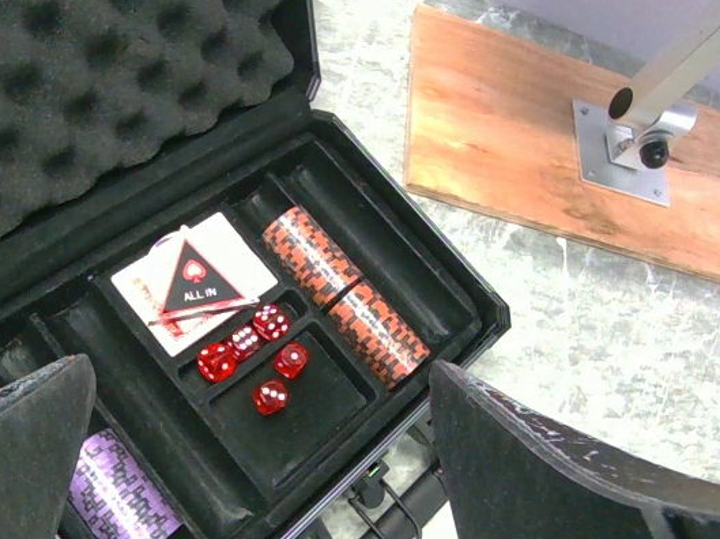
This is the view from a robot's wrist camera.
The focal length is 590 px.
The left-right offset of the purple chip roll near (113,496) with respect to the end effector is 8.3 cm to the left.
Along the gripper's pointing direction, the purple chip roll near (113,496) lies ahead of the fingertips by 3.4 cm.
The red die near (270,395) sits 22.8 cm from the gripper's fingertips.
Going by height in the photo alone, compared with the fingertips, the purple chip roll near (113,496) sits lower.
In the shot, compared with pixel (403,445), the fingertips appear higher.
